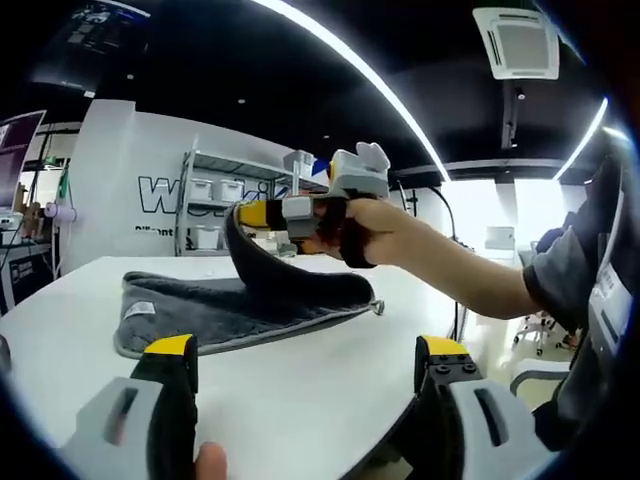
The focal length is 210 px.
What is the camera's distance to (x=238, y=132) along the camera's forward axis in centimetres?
318.0

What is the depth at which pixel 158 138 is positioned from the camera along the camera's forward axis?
2.15m

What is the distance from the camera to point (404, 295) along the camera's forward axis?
0.43m

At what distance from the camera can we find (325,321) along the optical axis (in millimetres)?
287

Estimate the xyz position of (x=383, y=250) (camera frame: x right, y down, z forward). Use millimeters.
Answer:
(78, 9, 226)

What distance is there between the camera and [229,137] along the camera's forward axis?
3059 mm

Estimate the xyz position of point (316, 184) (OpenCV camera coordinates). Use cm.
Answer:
(5.7, -105.9, 375.4)

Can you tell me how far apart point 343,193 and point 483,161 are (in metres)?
6.07

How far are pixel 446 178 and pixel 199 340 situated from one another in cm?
627.9

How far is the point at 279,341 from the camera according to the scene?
0.22 metres

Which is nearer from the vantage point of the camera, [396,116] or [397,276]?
[397,276]

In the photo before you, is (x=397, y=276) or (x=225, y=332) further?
(x=397, y=276)

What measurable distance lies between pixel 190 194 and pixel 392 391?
263.1 cm

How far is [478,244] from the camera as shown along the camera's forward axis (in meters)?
4.45

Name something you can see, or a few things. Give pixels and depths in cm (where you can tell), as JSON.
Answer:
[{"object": "white table", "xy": [300, 380], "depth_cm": 14.9}, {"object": "shelf rack", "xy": [215, 211]}, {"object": "dark grey towel", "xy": [236, 305], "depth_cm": 27.9}]

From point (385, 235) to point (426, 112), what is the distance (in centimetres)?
388.4

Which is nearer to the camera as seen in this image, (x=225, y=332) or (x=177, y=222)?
(x=225, y=332)

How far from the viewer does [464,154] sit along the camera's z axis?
3.93 metres
